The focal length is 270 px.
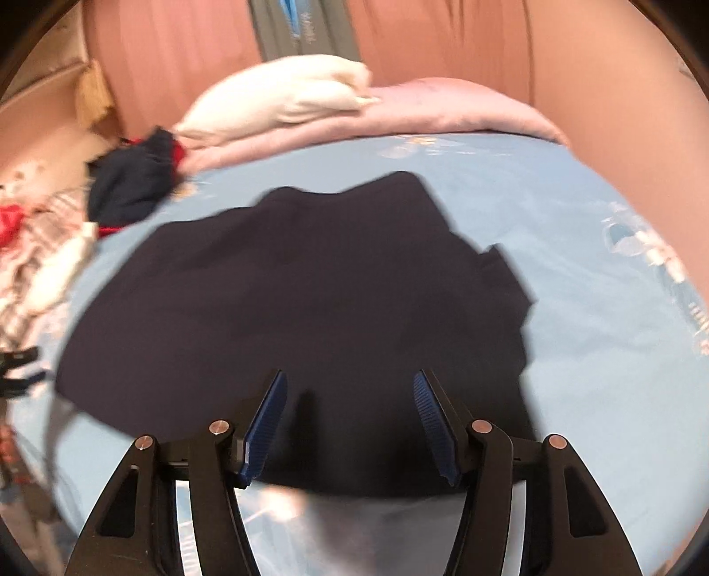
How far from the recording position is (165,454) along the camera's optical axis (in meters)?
0.062

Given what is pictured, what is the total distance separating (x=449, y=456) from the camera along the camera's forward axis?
0.236ft

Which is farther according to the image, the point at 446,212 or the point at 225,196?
the point at 225,196

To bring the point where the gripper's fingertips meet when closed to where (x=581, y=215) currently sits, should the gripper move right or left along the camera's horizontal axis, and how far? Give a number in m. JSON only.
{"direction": "right", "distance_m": 0.314}

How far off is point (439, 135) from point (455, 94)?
20.6cm

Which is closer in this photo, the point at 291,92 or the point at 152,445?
the point at 152,445

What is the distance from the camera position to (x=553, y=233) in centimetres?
25.0

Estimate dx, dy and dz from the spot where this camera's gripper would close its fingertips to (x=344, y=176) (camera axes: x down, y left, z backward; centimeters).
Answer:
(-23.4, 1.4, -26.5)

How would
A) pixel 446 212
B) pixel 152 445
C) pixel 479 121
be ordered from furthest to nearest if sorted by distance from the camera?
pixel 479 121 → pixel 446 212 → pixel 152 445

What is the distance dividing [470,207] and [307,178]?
27.0 centimetres

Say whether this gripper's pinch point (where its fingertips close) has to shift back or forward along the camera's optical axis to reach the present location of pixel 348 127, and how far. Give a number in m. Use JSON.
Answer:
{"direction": "forward", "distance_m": 0.375}

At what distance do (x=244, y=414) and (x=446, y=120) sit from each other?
613 millimetres

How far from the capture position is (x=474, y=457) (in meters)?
0.067

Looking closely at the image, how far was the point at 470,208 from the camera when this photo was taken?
0.286m

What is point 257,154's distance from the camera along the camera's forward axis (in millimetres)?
549

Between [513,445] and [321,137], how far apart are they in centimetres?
62.4

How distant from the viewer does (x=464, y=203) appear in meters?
0.294

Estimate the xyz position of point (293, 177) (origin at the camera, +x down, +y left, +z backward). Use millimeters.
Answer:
(-219, 104, -433)

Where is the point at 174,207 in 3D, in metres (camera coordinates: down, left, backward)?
(-0.221, 0.409, -0.505)

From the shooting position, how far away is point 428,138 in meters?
0.460

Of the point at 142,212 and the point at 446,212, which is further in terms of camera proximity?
the point at 142,212

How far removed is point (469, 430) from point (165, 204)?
2.490 ft

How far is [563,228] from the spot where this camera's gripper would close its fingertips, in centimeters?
31.2

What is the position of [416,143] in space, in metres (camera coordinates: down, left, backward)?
(-0.305, -0.119, -0.450)

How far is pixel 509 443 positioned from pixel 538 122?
2.258ft

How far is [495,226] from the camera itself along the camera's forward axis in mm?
263

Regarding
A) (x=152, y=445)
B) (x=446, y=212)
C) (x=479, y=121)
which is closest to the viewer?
(x=152, y=445)
